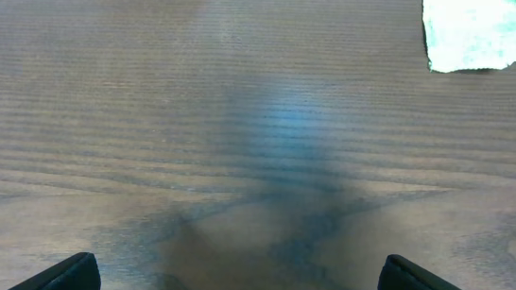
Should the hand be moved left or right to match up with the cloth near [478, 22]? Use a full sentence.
Relative to the end effector, the cloth near [478, 22] falls on the right.
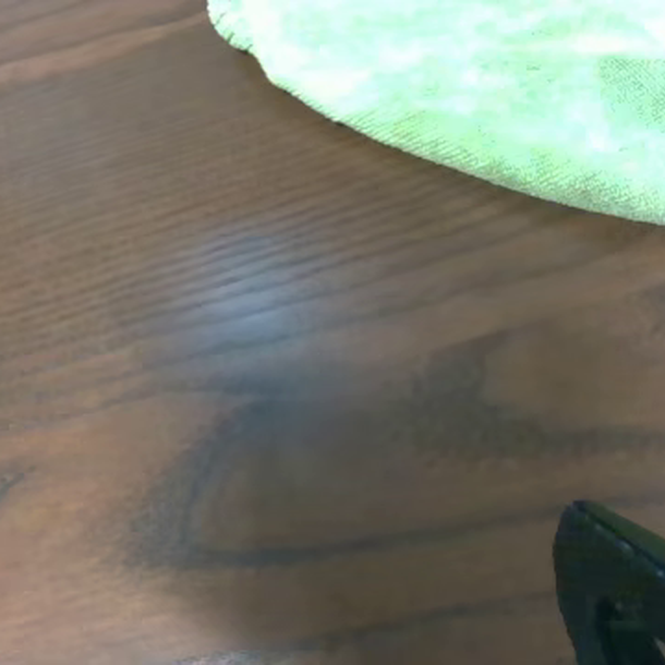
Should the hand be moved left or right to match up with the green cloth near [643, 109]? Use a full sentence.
Relative to the end effector, the green cloth near [643, 109] falls on the right.
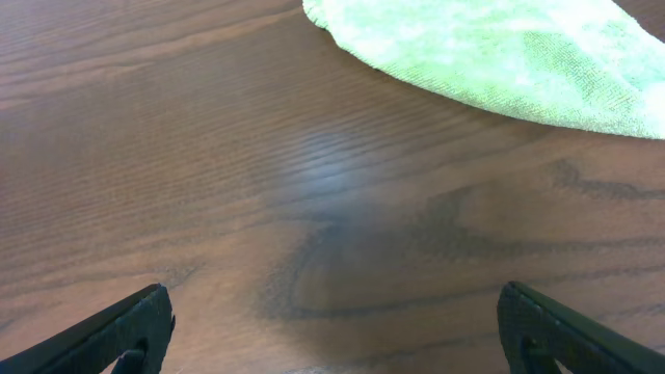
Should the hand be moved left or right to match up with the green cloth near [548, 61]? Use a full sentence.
Relative to the end effector, the green cloth near [548, 61] falls on the right.
